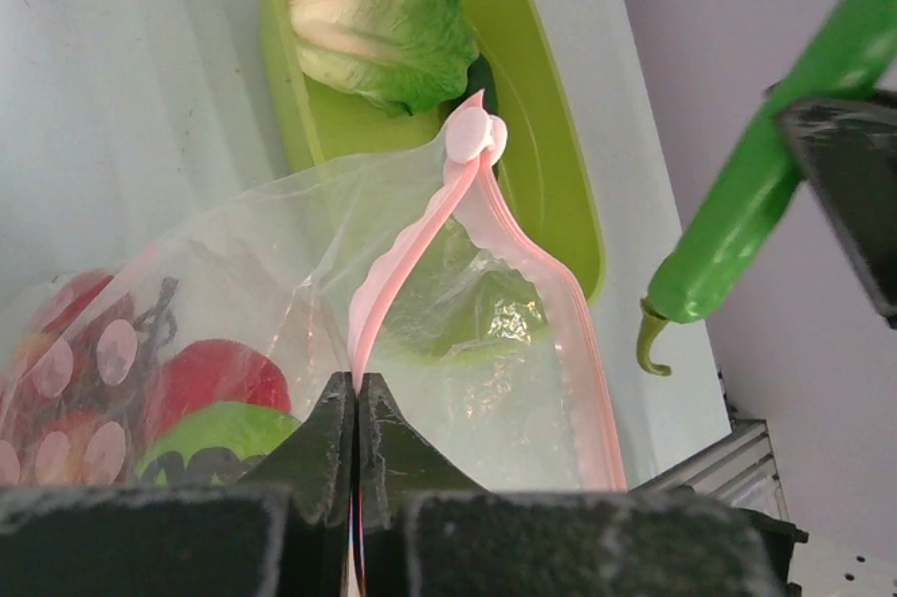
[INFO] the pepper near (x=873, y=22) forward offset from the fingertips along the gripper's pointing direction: 11.5 cm
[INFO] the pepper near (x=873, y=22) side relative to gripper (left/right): Right
